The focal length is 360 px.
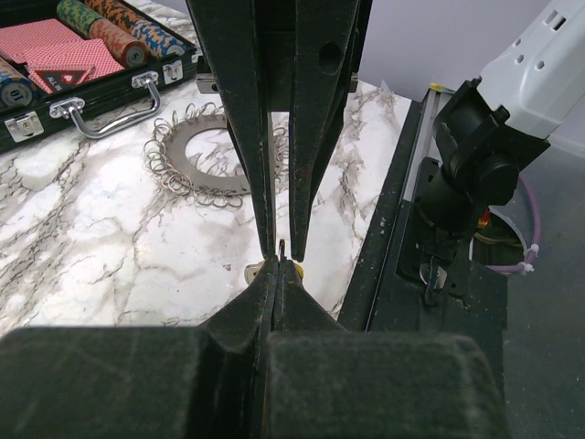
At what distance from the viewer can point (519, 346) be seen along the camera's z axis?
0.328 meters

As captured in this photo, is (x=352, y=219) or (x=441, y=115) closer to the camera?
(x=441, y=115)

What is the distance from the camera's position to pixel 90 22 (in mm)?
457

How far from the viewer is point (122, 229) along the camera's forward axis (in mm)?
328

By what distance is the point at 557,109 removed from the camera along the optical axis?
26.5cm

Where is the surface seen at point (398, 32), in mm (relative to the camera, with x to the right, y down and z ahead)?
(165, -305, 566)

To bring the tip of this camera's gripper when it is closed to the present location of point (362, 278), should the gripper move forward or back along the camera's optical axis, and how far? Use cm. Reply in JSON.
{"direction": "forward", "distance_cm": 19.8}

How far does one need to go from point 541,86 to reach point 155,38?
1.447ft

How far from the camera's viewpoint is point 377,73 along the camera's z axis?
0.624 meters

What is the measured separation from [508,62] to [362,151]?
0.687 ft

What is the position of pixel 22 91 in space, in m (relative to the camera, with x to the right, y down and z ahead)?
(-0.285, -0.138, 0.371)

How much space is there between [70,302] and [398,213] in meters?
0.331

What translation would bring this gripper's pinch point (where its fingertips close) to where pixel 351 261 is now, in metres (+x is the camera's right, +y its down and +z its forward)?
(0.062, 0.018, 0.207)

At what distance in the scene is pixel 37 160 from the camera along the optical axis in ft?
1.175

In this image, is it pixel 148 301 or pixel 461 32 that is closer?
pixel 148 301

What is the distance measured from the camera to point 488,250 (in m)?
0.403

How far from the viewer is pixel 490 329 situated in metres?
0.332

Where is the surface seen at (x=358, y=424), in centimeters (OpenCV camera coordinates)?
(0.5, 1.6, 2.9)

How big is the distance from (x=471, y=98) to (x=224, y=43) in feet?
0.884

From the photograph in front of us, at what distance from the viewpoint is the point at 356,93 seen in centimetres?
55.7

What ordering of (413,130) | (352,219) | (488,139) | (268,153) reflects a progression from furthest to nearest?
(413,130), (352,219), (488,139), (268,153)

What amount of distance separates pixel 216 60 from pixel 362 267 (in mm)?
274

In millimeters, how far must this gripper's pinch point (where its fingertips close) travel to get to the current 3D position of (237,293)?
172

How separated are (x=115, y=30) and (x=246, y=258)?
352 mm

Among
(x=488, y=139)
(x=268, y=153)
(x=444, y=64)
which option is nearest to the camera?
(x=268, y=153)

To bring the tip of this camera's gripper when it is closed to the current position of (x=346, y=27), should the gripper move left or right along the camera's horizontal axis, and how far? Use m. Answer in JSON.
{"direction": "right", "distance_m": 0.022}

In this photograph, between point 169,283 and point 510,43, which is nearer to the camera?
point 169,283
